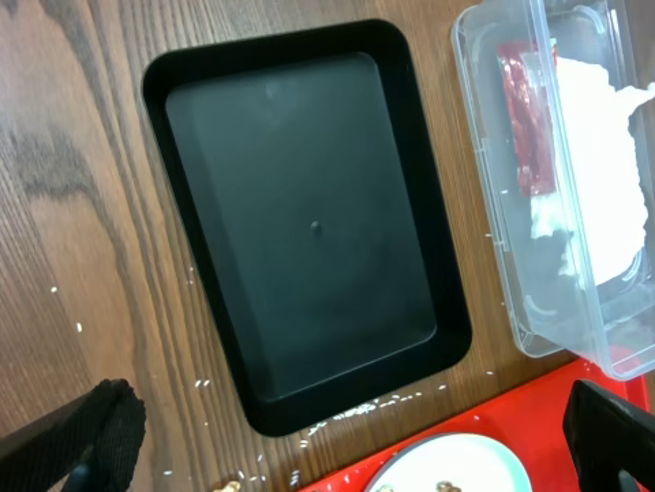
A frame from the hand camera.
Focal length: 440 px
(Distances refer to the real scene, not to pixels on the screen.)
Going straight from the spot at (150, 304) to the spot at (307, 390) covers 14.0 centimetres.
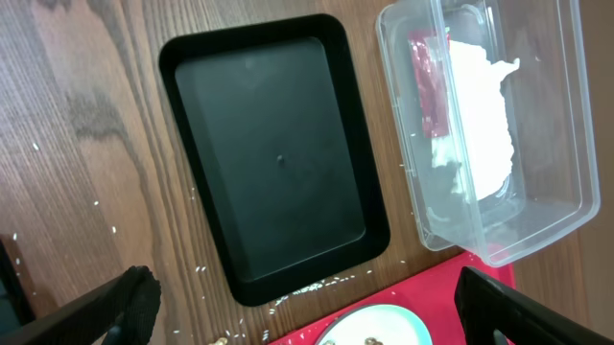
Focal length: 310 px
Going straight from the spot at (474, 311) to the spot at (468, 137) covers 38.4 centimetres.
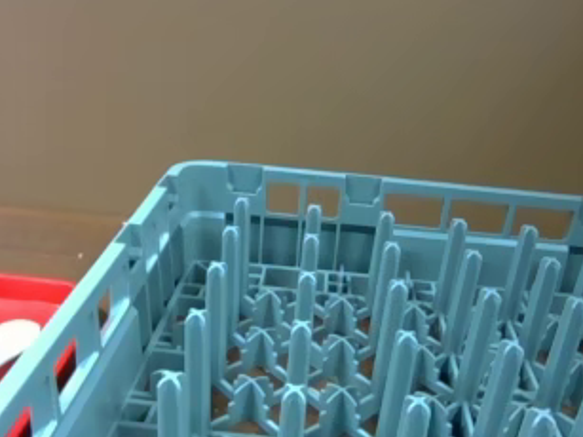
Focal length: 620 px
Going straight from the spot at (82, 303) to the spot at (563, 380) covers 28.3 centimetres.
